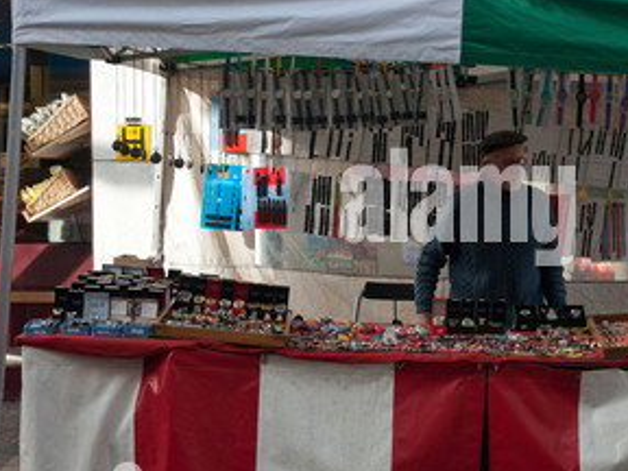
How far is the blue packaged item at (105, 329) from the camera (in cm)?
466.4
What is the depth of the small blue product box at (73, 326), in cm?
467.2
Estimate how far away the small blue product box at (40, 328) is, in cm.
464.8
